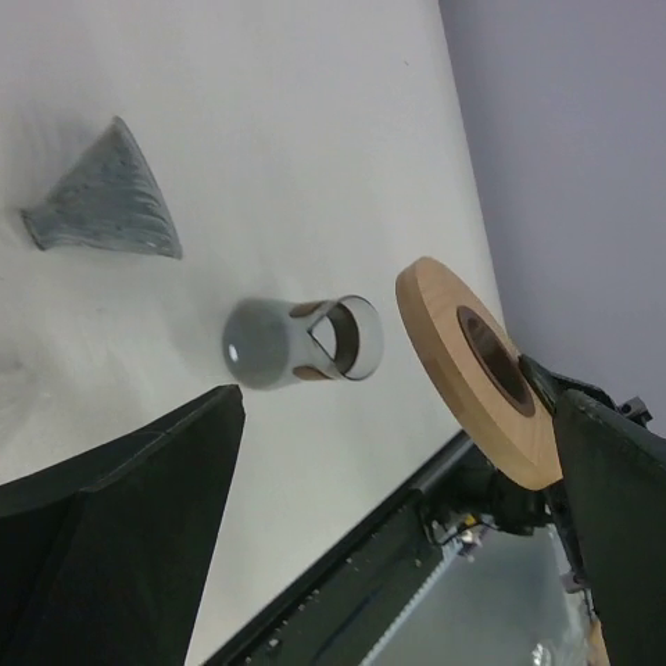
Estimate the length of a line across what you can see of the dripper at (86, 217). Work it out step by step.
Actual size ≈ 9.3 cm
Opposite edges: (35, 243), (156, 183)
Size in the image = sqrt((156 - 35)^2 + (243 - 183)^2) = 135 px
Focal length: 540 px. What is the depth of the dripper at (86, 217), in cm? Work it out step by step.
Depth = focal length * actual size / size in the image = 540 * 9.3 / 135 = 37.2 cm
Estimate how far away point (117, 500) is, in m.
0.08
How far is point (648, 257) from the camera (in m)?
0.82
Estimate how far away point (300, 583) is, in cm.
55.9
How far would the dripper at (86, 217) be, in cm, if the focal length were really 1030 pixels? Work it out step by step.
Depth = focal length * actual size / size in the image = 1030 * 9.3 / 135 = 71.0 cm
